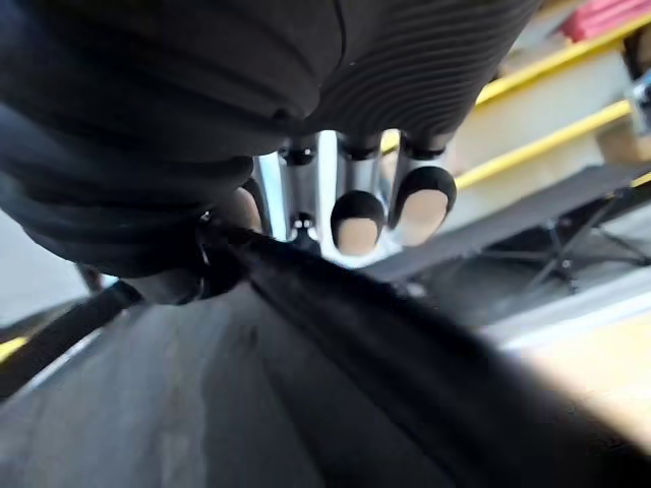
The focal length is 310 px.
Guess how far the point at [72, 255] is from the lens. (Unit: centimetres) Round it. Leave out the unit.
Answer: 7
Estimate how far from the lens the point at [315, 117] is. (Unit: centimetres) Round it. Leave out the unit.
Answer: 8
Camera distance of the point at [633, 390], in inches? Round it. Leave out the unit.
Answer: 7
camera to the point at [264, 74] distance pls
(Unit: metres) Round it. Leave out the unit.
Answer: 0.05
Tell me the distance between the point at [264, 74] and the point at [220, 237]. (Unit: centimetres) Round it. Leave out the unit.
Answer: 5
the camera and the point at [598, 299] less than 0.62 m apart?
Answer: yep
